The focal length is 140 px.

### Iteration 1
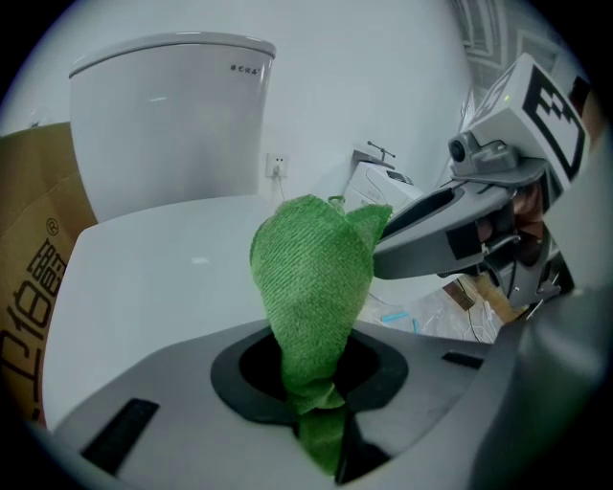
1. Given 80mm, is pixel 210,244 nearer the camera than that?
no
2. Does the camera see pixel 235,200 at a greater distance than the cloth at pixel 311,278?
yes
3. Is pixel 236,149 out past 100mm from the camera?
yes

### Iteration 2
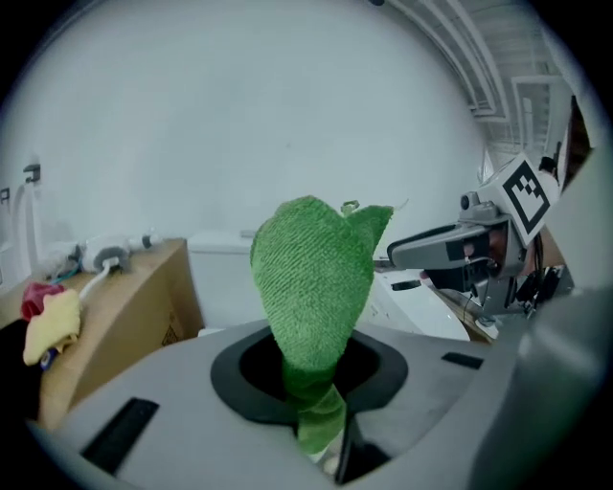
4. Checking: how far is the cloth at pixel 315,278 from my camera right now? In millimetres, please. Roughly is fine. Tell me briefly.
56mm from the camera.
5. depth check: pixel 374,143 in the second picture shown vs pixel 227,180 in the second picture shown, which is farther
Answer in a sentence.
I think pixel 374,143 in the second picture shown.
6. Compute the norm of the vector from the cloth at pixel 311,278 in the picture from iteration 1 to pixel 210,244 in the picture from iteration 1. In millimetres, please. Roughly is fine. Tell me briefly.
approx 163mm
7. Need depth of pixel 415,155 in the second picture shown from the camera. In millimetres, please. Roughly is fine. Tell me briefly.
Approximately 704mm.
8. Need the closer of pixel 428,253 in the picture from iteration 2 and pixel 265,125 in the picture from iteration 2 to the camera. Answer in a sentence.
It looks like pixel 428,253 in the picture from iteration 2 is nearer.
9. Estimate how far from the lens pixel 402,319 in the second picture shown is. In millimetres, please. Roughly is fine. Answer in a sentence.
I'd estimate 537mm.
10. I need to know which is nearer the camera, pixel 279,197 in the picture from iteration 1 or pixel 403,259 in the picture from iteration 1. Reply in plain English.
Pixel 403,259 in the picture from iteration 1, by the look of it.
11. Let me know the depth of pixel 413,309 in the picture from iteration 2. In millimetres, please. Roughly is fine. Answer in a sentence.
I'd say 561mm.
